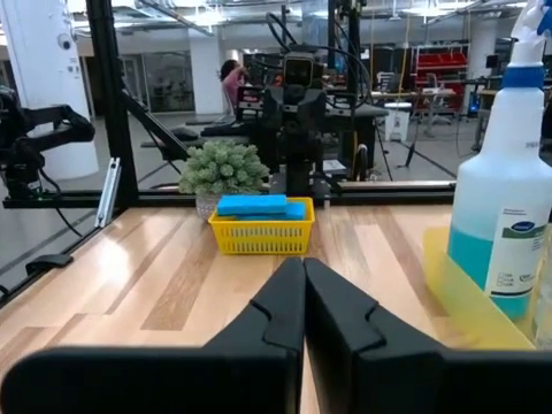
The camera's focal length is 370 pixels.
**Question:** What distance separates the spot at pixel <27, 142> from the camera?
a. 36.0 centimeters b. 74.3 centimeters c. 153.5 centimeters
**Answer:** b

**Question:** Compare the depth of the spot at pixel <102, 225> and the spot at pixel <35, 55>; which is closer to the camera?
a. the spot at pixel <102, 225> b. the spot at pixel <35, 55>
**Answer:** a

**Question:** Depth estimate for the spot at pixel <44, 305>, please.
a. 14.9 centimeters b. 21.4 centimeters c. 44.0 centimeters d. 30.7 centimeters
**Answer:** c

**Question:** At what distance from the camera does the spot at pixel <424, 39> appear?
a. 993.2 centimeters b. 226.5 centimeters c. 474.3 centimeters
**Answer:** c

